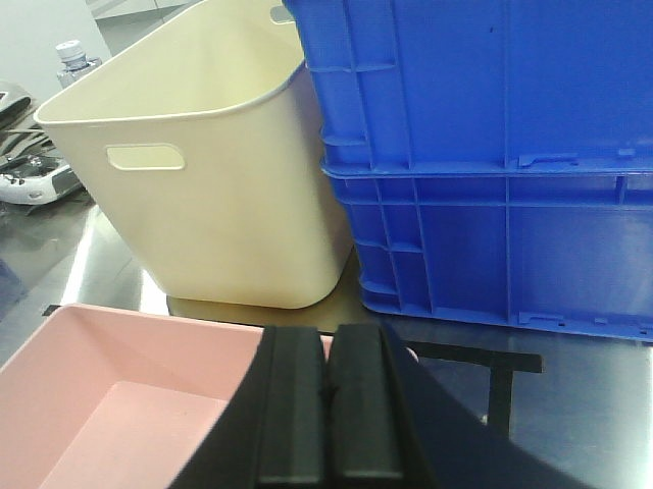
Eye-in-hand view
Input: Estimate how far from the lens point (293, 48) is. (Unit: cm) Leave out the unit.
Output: 69.2
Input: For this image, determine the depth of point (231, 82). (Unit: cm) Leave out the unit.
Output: 71.2
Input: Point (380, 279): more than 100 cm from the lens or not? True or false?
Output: false
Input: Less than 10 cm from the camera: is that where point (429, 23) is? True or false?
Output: false
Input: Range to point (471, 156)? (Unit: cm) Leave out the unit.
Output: 35.3
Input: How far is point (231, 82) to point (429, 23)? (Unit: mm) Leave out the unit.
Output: 460
